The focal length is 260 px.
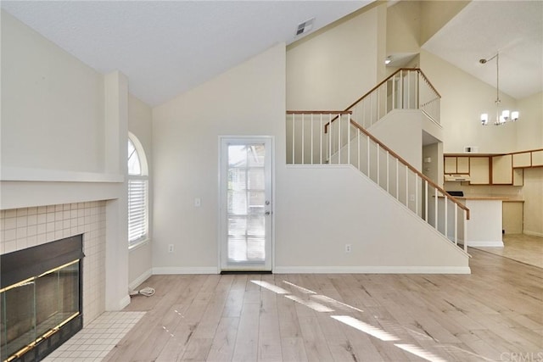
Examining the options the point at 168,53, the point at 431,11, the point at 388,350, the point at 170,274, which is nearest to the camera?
the point at 388,350

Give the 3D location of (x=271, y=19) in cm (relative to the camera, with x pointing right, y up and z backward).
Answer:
(1, 204, -333)

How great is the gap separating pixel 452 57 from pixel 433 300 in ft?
22.0

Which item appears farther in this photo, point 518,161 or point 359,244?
point 518,161

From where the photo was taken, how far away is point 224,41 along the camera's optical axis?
3.26m

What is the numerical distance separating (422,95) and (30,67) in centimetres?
632

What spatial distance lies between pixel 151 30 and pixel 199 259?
119 inches

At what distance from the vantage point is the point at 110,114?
283cm

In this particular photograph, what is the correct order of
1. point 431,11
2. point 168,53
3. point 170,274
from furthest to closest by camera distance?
point 431,11, point 170,274, point 168,53

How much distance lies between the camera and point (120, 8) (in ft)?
6.97

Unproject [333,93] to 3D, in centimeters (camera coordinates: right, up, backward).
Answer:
(140, 199, -600)

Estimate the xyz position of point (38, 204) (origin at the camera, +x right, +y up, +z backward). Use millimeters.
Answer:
(-1646, -168, -1864)

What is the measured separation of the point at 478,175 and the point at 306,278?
21.2 feet

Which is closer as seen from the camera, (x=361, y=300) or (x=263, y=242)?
(x=361, y=300)

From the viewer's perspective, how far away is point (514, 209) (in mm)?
7109

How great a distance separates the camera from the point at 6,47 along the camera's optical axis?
173cm

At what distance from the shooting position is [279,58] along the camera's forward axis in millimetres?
4000

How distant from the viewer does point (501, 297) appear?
3146 mm

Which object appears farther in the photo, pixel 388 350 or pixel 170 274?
pixel 170 274

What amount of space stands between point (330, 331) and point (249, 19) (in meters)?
3.44

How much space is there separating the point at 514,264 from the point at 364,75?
4525 mm

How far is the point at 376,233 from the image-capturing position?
3994mm

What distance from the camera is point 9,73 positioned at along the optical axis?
175cm
